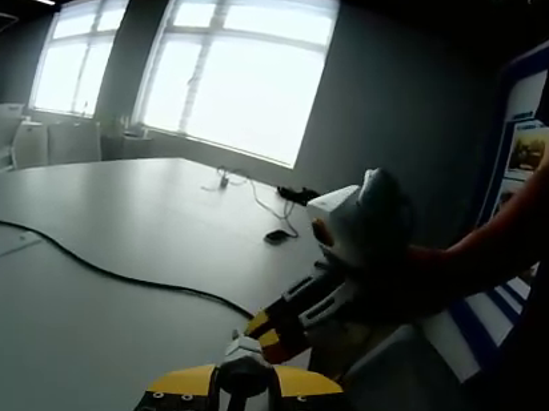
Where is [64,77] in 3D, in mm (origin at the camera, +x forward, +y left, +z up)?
(2989, 2966, 2032)

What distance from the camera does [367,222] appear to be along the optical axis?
20.3 cm

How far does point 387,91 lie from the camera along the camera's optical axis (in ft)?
6.987

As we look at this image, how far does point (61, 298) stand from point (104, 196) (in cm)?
57.6

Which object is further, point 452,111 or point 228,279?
point 452,111

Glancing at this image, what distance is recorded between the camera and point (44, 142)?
2.619 meters

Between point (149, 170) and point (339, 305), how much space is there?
140.9cm

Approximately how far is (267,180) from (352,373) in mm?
2231

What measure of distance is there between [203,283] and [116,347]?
24.2 cm

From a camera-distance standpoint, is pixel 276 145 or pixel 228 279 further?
pixel 276 145

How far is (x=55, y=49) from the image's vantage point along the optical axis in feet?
9.817

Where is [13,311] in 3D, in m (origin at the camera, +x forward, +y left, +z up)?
(0.248, 0.367, -0.139)

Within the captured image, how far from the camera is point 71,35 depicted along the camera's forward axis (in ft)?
9.481

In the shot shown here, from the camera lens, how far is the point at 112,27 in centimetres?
272.7

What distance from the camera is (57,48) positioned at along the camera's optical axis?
297.3 cm

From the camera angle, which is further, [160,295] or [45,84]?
[45,84]

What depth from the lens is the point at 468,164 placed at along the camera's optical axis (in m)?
1.994
